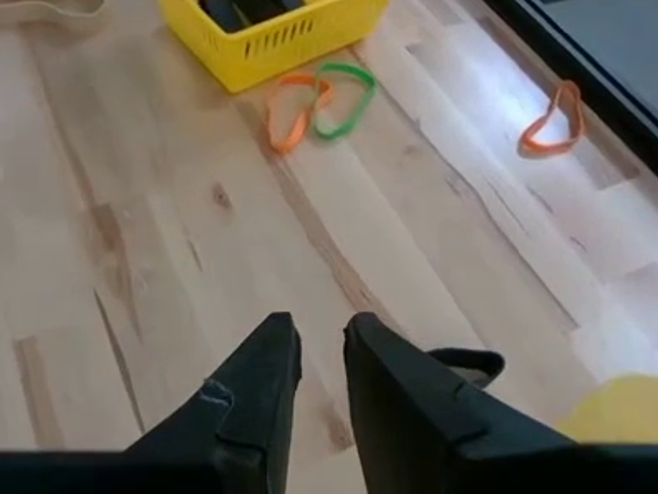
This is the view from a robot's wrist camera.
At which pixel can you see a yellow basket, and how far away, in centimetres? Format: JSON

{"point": [277, 40], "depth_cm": 33.6}

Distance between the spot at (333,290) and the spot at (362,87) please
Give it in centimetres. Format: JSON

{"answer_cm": 16.3}

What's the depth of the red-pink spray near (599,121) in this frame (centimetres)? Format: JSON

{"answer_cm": null}

